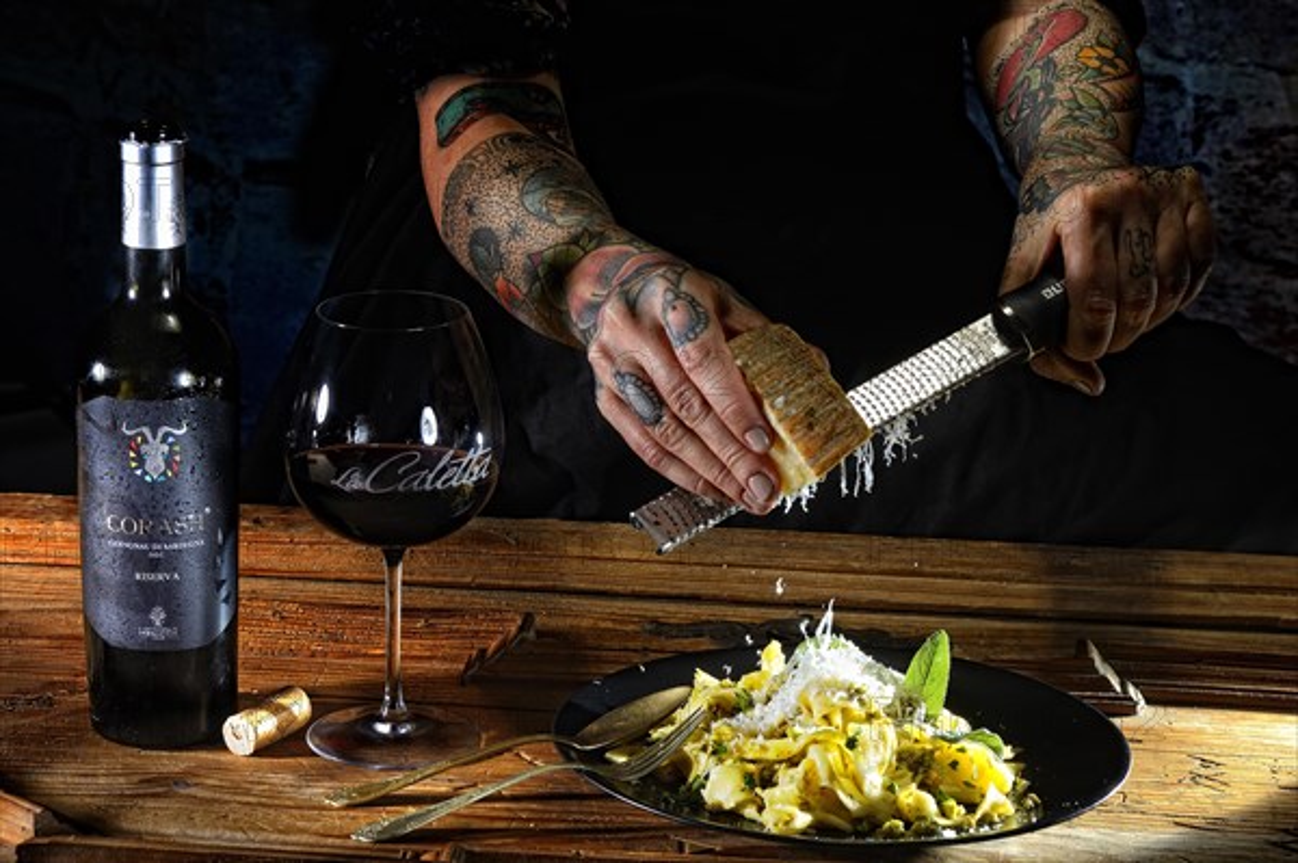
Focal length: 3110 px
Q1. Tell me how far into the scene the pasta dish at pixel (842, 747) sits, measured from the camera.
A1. Approximately 140.2 centimetres.

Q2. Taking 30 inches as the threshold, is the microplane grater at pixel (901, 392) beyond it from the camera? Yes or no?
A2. Yes.

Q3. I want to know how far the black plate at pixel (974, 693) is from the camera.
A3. Approximately 155.6 centimetres.

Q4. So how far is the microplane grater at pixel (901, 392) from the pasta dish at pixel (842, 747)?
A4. Approximately 25.0 centimetres.

